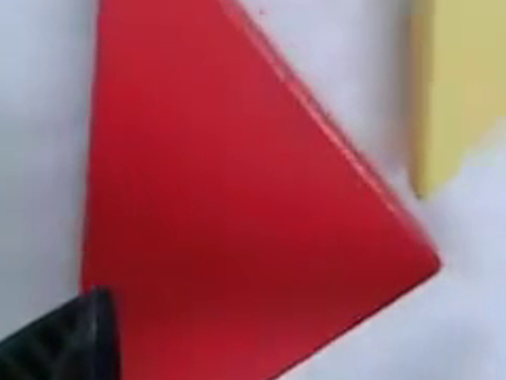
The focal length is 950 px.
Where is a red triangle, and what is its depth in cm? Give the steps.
Location: (245, 237)
Opposite edges: (90, 182), (393, 195)
Size in the image = sqrt((393 - 90)^2 + (195 - 182)^2) = 303 px
Actual size: about 4.0 cm
Depth = focal length * actual size / size in the image = 950 * 4.0 / 303 = 12.5 cm
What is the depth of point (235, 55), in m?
0.117
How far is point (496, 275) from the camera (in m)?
0.135
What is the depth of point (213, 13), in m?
0.115
